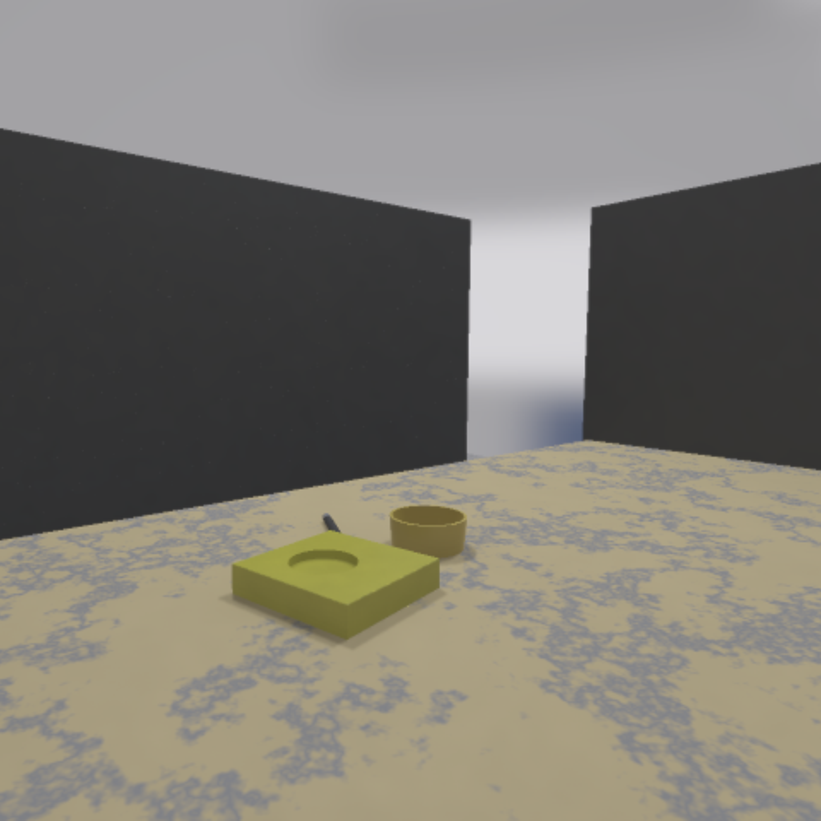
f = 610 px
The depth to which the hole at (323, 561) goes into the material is 0.7 cm.
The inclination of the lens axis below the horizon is 6°.
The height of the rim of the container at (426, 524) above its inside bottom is 2.2 cm.
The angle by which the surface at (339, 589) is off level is 0°.
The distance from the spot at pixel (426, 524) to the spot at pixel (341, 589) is 20.2 cm.
